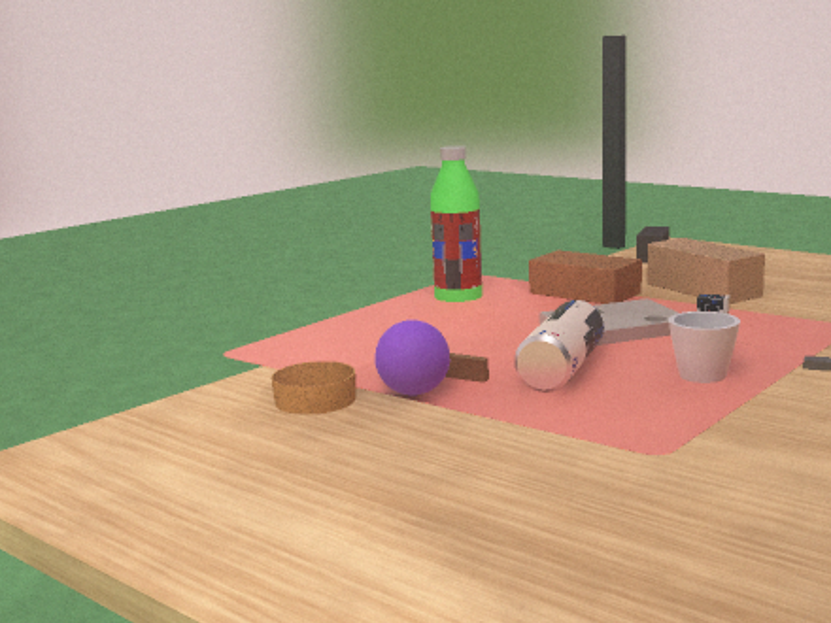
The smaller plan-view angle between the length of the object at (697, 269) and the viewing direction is 30 deg.
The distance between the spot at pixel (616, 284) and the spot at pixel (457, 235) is 19.2 centimetres.
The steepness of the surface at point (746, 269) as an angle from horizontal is 89 deg.
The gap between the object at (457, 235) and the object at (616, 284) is 5.7 centimetres.
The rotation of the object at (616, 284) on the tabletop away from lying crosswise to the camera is 39 deg.
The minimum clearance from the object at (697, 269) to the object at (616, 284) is 3.7 centimetres.
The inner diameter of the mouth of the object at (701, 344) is 5.4 centimetres.
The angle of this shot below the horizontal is 15 deg.
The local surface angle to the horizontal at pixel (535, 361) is 90 deg.
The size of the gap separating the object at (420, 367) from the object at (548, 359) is 5.7 centimetres.
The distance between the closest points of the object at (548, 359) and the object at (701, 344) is 7.4 centimetres.
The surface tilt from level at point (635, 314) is 0 deg.
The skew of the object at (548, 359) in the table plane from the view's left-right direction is 68 deg.
